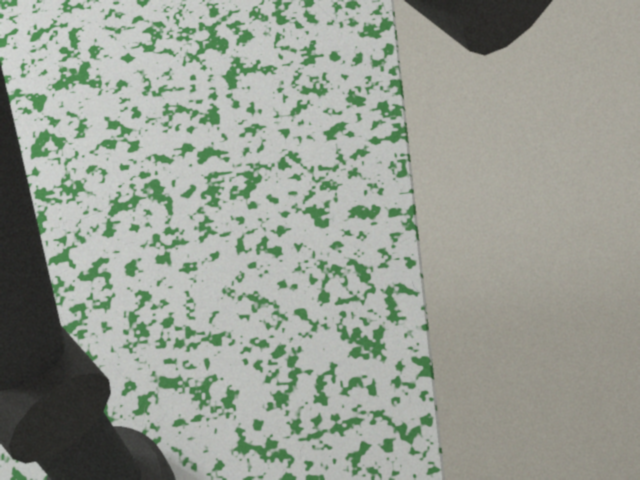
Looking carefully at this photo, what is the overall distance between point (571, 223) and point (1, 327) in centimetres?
141.5

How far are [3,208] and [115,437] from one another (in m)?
0.251

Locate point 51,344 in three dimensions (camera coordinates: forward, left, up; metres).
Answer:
(0.596, 0.126, -0.049)

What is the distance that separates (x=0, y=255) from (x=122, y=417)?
0.333 m

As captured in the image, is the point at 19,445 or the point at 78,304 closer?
the point at 19,445

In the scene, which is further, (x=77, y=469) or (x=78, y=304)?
(x=78, y=304)

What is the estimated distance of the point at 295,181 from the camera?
91.6 cm

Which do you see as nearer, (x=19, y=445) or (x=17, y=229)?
(x=17, y=229)

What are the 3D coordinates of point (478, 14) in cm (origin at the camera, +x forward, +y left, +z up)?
(45.8, -5.7, 8.2)

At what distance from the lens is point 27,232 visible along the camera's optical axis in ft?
1.739

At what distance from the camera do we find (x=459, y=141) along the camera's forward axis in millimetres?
1970

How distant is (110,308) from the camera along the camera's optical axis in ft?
2.885

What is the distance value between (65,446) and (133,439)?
148mm

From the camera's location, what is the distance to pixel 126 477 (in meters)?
0.747

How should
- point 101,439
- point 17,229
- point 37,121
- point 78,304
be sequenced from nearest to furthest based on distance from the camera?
point 17,229 < point 101,439 < point 78,304 < point 37,121

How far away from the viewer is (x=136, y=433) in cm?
79.4

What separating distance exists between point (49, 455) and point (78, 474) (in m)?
0.066

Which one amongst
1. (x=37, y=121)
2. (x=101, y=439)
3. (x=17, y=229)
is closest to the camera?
(x=17, y=229)

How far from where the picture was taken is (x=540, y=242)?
186.7cm

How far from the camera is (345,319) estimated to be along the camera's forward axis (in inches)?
33.74

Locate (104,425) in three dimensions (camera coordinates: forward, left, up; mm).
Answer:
(699, 119, -102)

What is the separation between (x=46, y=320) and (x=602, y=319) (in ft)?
4.350

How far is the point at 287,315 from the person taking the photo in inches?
33.97
